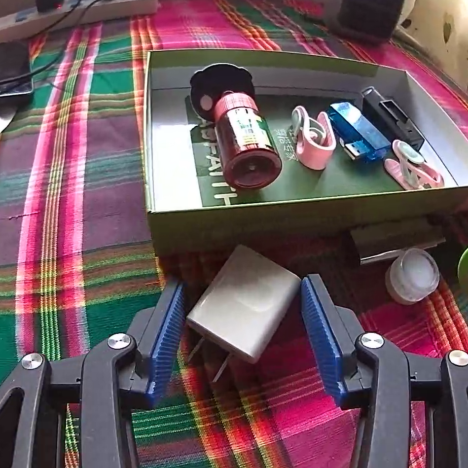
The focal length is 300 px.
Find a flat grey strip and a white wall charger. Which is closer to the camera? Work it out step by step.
Flat grey strip: at (396, 239), depth ≈ 15.5 cm
White wall charger: at (245, 314), depth ≈ 11.0 cm
Depths: 11.0 < 15.5
Closer to the camera: white wall charger
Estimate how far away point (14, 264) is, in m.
0.123
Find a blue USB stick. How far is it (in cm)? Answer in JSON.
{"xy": [358, 132], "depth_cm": 20.0}
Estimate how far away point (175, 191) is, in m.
0.162
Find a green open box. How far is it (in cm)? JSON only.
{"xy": [164, 214], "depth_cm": 11.3}
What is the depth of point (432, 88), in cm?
33.8
